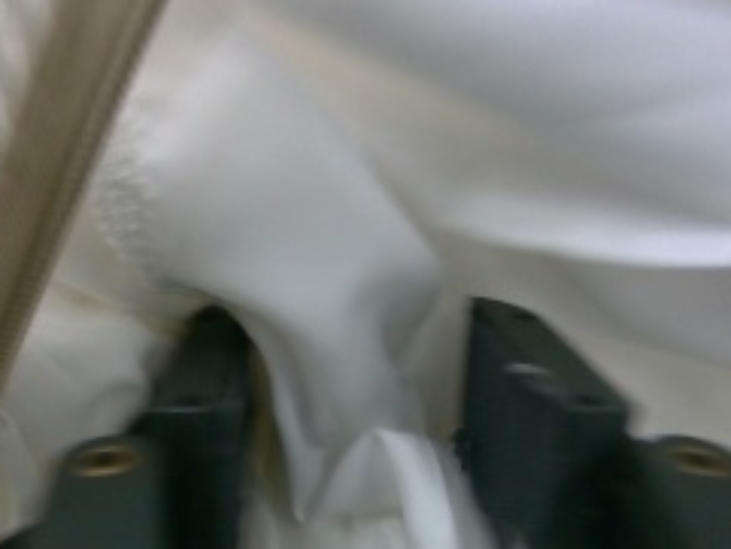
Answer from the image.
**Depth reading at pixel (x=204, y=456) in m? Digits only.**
0.072

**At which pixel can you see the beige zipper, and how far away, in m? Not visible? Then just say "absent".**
(x=40, y=183), 0.080 m

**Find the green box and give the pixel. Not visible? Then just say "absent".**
absent

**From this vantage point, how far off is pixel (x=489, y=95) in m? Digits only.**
0.095

